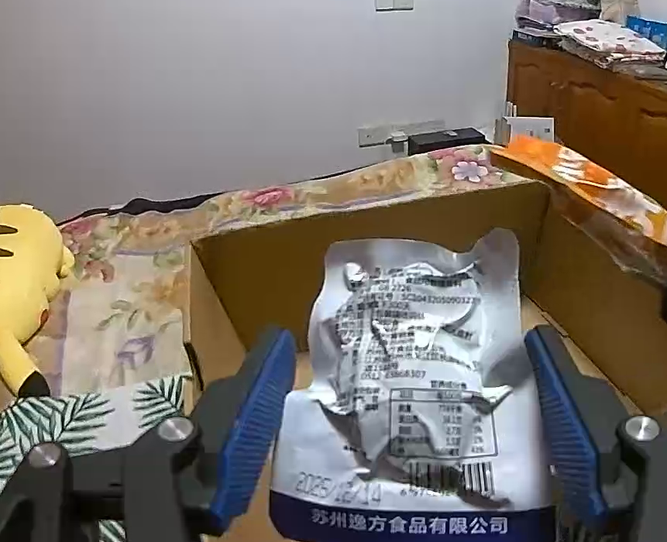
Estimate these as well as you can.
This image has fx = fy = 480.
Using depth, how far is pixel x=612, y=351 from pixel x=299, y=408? ~318 mm
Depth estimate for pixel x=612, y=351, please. ~333 mm
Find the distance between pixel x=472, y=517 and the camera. ~91 mm
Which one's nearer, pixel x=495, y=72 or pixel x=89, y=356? pixel x=89, y=356
